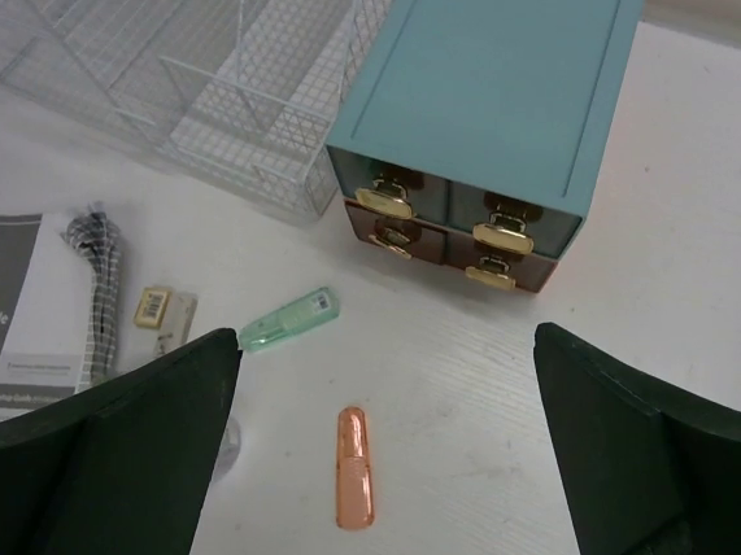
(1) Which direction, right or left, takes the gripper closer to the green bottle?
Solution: left
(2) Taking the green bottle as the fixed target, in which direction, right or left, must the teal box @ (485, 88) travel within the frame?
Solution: left
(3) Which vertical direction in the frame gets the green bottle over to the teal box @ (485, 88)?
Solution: up
